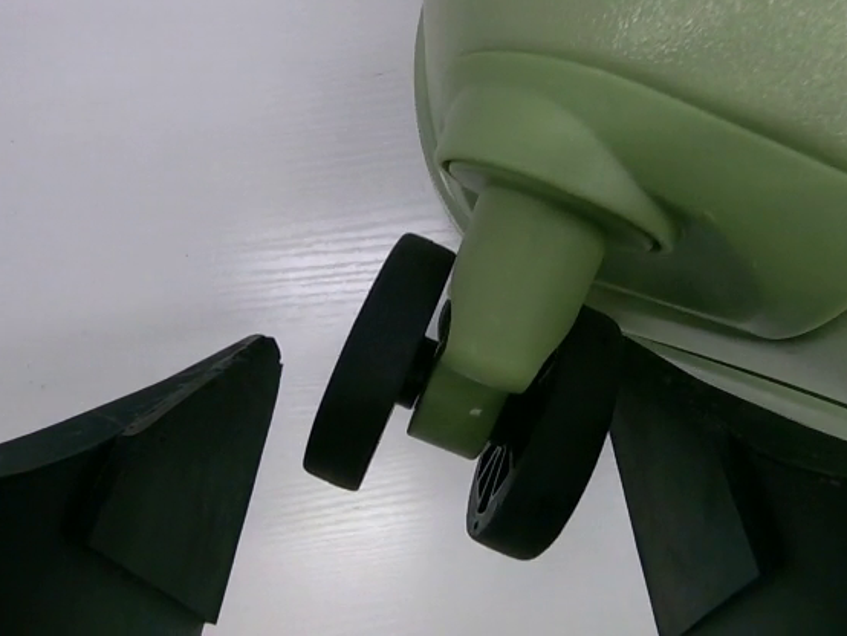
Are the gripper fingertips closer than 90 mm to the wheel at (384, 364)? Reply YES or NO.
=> YES
